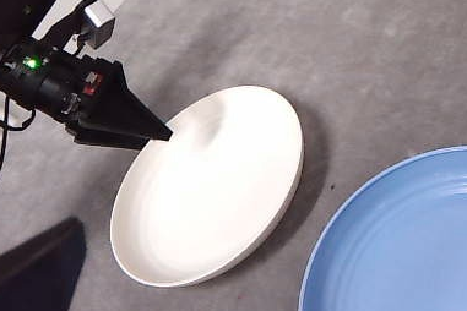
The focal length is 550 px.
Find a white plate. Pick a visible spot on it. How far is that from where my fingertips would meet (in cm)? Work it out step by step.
Where the fingertips would meet: pixel (291, 233), depth: about 12.3 cm
White plate: pixel (205, 194), depth: about 49.5 cm
Forward = object depth - fingertip depth = 49.5 - 12.3 = 37.2 cm
Right of the fingertips: about -7.4 cm
Down from the fingertips: about 5.4 cm
Straight-line distance = sqrt(forward^2 + right^2 + down^2) = sqrt(37.2^2 + (-7.4)^2 + 5.4^2) = 38.3 cm
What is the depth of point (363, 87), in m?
0.487
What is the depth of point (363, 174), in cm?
42.8
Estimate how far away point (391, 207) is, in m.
0.382
